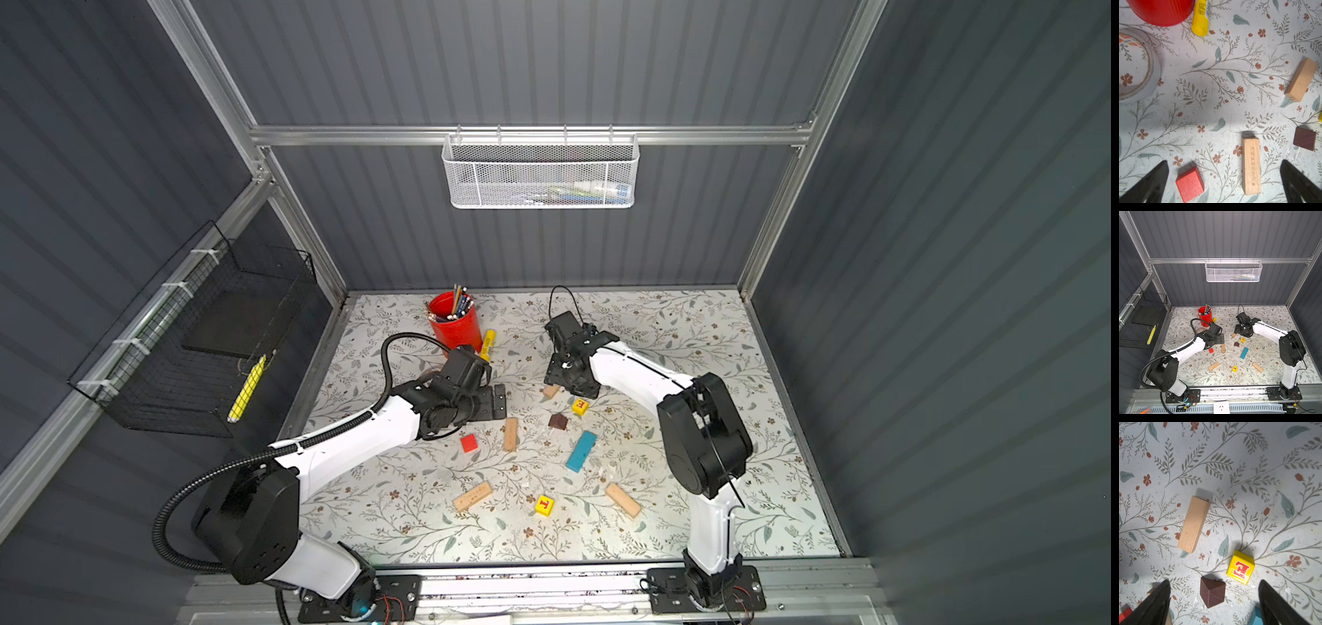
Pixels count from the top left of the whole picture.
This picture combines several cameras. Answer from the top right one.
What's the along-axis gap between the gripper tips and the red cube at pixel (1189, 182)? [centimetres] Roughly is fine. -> 3 cm.
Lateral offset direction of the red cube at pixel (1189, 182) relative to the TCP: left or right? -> Left.
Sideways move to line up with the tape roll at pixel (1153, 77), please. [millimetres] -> Left 95 mm.
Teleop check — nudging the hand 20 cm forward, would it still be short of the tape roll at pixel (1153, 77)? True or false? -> False.
